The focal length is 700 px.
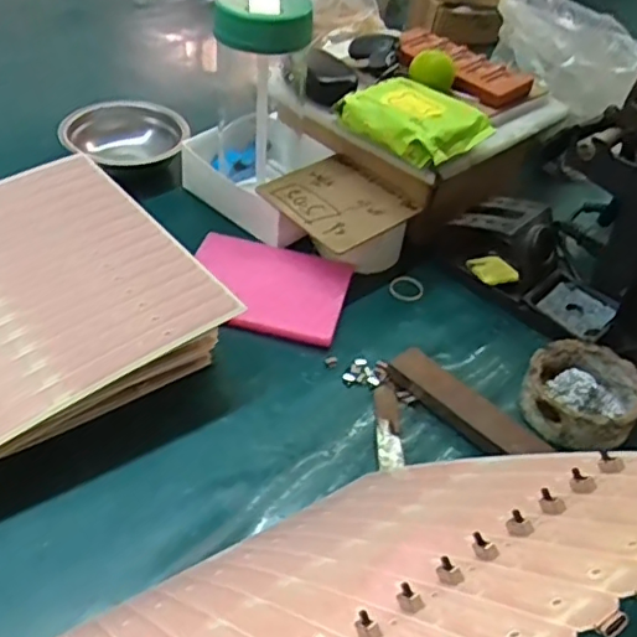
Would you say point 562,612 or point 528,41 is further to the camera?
point 528,41

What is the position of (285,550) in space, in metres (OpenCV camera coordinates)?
(-0.016, 0.116, 0.349)

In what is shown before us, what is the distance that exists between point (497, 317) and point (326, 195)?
19.7 cm

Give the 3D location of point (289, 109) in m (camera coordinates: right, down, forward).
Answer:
(-0.029, -0.210, 0.707)

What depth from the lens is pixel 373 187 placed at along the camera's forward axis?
0.69 m

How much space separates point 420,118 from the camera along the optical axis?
2.130 feet

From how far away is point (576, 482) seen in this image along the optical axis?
0.26 metres

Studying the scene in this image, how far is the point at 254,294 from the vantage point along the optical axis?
0.60 m

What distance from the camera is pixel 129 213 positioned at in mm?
574

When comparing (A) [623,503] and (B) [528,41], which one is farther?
(B) [528,41]

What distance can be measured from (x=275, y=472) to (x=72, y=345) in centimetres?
16.3

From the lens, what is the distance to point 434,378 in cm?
54.4

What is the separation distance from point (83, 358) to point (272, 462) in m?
0.15

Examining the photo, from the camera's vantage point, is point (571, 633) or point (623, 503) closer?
point (571, 633)

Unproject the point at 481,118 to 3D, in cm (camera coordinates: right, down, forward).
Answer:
(15.2, -18.7, 66.0)

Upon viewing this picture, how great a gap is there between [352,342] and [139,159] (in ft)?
1.13

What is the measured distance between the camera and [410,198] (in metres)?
0.69

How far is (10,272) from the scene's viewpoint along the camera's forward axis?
0.51 m

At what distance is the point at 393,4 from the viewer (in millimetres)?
1143

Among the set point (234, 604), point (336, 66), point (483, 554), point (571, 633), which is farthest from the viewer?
point (336, 66)

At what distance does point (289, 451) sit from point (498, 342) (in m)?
0.23

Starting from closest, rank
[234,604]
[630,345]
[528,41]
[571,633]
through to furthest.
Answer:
[571,633] → [234,604] → [630,345] → [528,41]

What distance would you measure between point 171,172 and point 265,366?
32.8cm
